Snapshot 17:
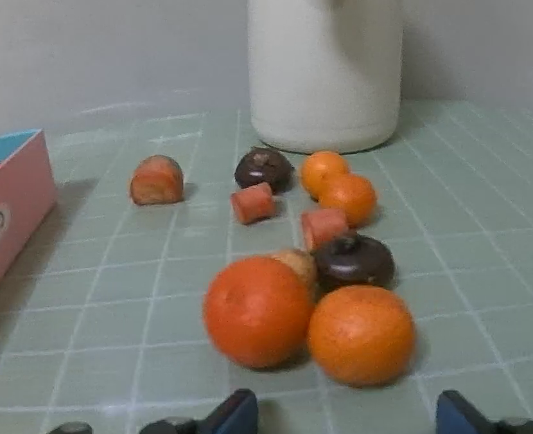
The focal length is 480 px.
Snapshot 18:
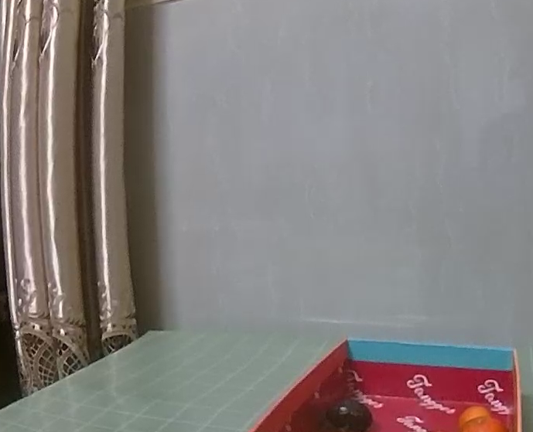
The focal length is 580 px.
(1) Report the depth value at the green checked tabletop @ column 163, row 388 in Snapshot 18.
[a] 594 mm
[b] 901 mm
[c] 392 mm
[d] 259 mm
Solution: [a] 594 mm
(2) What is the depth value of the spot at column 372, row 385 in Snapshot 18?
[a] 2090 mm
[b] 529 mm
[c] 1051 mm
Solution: [b] 529 mm
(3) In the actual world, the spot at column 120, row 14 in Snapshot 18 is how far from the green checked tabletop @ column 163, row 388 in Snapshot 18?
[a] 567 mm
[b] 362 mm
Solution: [a] 567 mm
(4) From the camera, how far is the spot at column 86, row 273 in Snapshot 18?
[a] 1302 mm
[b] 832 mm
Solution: [b] 832 mm
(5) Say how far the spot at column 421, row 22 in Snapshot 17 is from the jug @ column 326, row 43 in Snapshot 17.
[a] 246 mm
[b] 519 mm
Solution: [a] 246 mm
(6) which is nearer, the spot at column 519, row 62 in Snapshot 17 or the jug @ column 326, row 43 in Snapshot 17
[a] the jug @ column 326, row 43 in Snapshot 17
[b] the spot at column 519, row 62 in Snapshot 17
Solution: [a] the jug @ column 326, row 43 in Snapshot 17
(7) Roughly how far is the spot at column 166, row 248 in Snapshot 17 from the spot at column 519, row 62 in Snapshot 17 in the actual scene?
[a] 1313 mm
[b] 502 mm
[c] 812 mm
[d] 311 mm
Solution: [b] 502 mm
